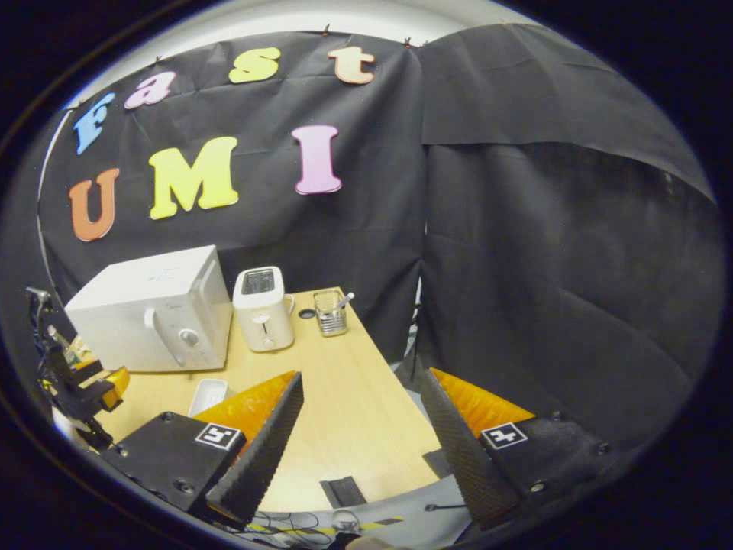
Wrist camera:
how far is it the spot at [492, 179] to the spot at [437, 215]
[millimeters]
321 mm
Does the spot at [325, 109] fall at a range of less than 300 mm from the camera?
No
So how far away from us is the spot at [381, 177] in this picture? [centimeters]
89.6 cm
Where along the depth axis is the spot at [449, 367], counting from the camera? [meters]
1.013 m
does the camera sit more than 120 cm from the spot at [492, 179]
No
